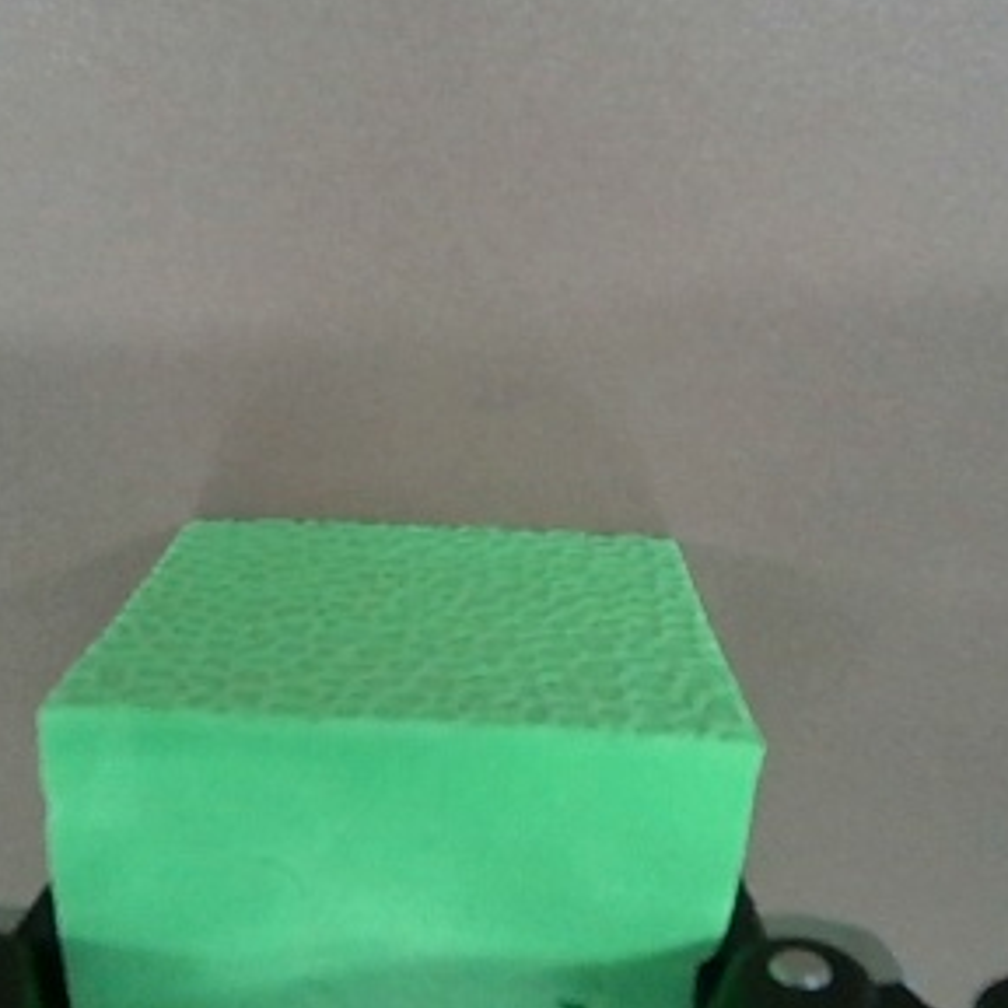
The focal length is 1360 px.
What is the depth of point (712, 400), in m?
0.164
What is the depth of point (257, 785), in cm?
11.1
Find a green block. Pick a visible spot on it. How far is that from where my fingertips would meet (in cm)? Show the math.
Where the fingertips would meet: at (412, 892), depth ≈ 16.4 cm
Green block: at (397, 792), depth ≈ 11.2 cm
Forward = object depth − fingertip depth = 11.2 − 16.4 = -5.2 cm
Right of the fingertips ≈ 0.2 cm
Down from the fingertips ≈ -2.8 cm
Distance = √(forward² + right² + down²) = √((-5.2)² + 0.2² + (-2.8)²) = 5.9 cm
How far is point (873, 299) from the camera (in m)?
0.162
